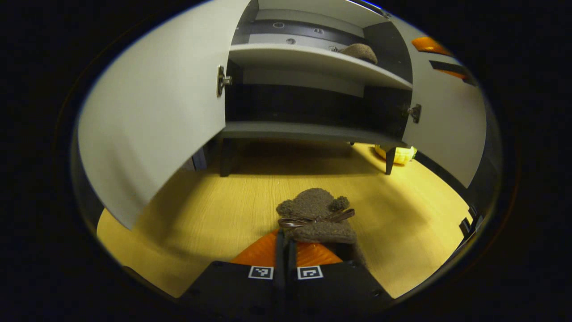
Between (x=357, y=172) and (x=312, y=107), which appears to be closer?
(x=357, y=172)

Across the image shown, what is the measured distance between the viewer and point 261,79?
0.421 metres

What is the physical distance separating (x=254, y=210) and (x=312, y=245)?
15.3cm

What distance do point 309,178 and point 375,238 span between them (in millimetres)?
208

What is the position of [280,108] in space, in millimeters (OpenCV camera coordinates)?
(-18, -227, 482)

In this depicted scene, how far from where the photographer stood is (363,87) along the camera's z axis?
0.445 m

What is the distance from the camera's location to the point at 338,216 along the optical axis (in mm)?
128

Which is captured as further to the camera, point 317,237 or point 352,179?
point 352,179

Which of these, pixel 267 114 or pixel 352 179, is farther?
pixel 267 114

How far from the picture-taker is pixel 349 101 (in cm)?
47.9

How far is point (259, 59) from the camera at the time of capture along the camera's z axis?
0.841 feet

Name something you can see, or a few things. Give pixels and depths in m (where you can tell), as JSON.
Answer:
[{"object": "wooden floor", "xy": [214, 210], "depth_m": 0.219}, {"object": "ribbon bow", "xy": [315, 219]}]

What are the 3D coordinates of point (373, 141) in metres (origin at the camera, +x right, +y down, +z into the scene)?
(0.201, -0.056, 0.281)

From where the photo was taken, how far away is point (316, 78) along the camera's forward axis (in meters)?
0.425

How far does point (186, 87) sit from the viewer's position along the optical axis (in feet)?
0.334

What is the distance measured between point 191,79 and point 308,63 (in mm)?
301

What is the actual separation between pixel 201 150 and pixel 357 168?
425mm

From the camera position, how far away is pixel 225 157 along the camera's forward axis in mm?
298
